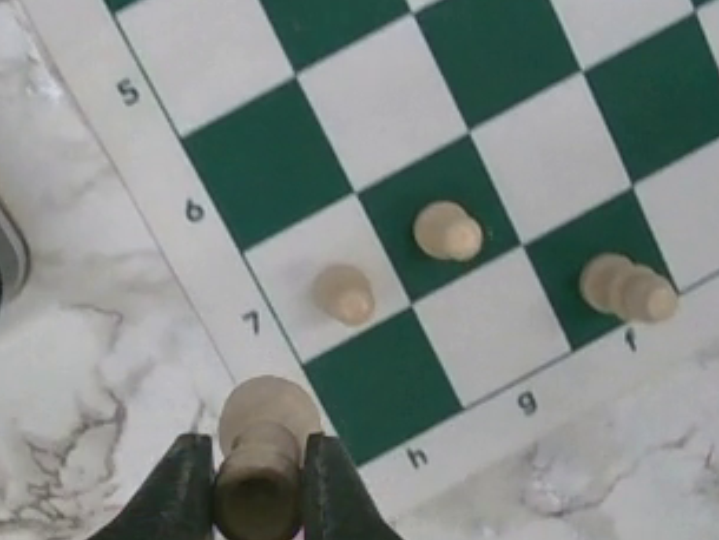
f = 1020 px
I need the actual distance from the green-and-white checked board at (656, 90) to the spot at (531, 251), not the on-screen one.
A) 0.058m
B) 0.039m
A

In this image, is the spot at (95, 133) over 0.1m away from the camera?
A) No
B) Yes
B

i need the depth for the spot at (399, 489)
A) 0.099m
B) 0.145m
C) 0.212m
D) 0.312m
D

